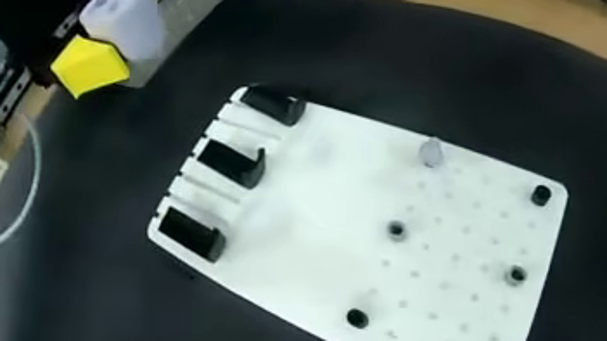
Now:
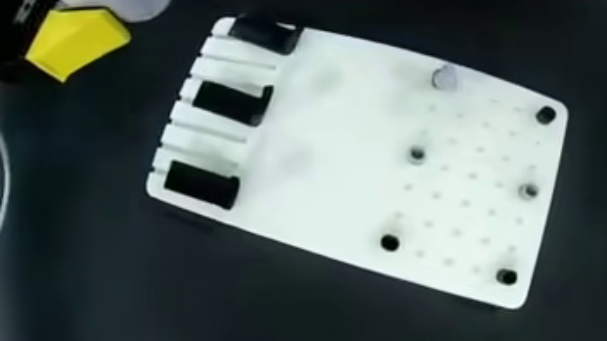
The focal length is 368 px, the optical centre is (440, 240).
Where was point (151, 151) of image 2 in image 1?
[158, 198]
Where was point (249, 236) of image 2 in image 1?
[226, 292]
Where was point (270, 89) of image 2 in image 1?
[262, 152]
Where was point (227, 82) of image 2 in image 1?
[232, 144]
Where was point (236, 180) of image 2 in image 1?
[217, 233]
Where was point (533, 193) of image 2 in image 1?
[521, 278]
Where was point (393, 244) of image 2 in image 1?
[360, 320]
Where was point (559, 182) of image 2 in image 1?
[553, 268]
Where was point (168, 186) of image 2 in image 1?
[162, 229]
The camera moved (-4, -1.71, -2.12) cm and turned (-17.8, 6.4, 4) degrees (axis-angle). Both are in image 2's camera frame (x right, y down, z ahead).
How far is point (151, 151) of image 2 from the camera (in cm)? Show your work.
In image 1: (158, 198)
Lens distortion: too large to triangulate
Estimated depth ≈ 22.0 cm
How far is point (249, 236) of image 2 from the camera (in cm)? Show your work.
In image 1: (226, 292)
Lens distortion: too large to triangulate
Estimated depth ≈ 23.0 cm
